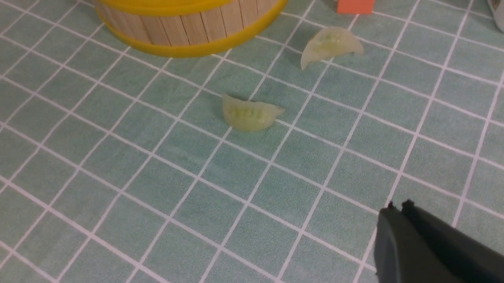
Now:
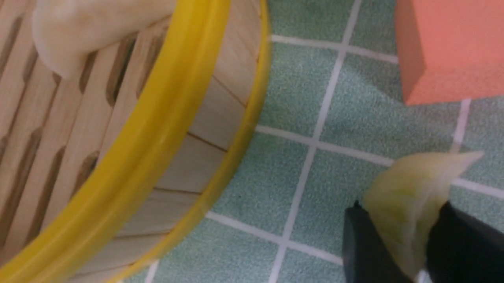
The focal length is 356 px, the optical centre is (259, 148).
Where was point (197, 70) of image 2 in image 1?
out of view
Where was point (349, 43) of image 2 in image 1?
out of view
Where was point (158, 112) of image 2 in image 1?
out of view
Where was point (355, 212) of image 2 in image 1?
on the gripper
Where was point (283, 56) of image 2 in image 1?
out of view
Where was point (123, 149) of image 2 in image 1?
out of view
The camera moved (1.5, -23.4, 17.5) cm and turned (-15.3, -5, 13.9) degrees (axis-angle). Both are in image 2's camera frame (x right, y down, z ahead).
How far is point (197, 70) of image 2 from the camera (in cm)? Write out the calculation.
In image 1: out of view, so can't triangulate
Depth by eye ≈ 9.6 cm
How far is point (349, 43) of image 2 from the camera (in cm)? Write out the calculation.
In image 1: out of view, so can't triangulate
Depth by eye ≈ 15.1 cm
